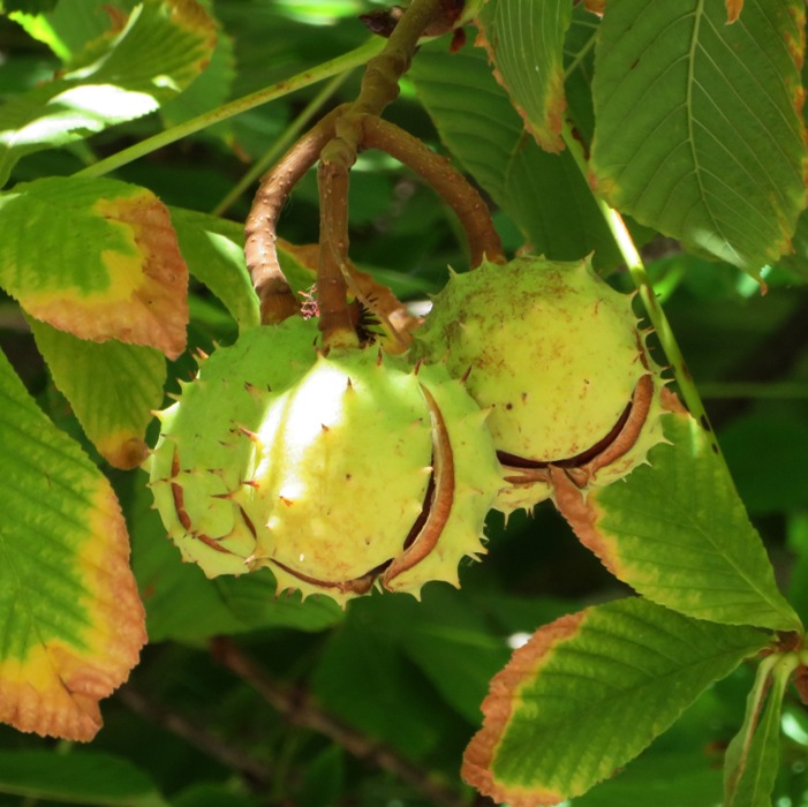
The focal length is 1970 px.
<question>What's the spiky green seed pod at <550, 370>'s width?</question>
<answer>About 2.2 inches.</answer>
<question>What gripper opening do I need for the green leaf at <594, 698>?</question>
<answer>About 1.5 inches.</answer>
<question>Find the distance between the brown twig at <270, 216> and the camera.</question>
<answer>About 17.2 inches.</answer>
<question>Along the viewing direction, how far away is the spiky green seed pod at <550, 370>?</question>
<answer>About 16.8 inches.</answer>
